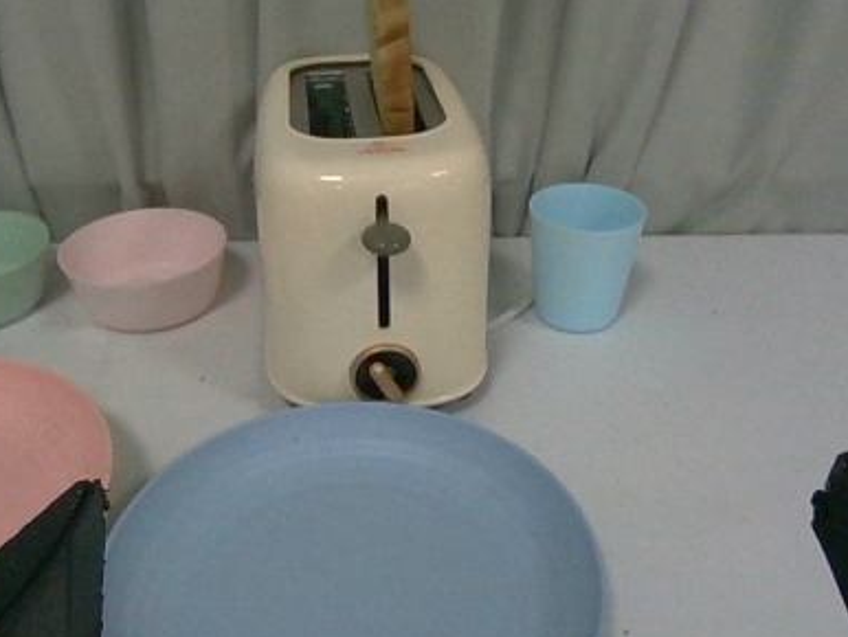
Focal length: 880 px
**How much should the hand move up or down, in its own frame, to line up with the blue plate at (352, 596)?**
It's 25.5 cm down.

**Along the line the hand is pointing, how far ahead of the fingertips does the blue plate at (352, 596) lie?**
I'd say 20.3 cm.

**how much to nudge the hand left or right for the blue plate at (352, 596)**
1.1 cm to the left, approximately.

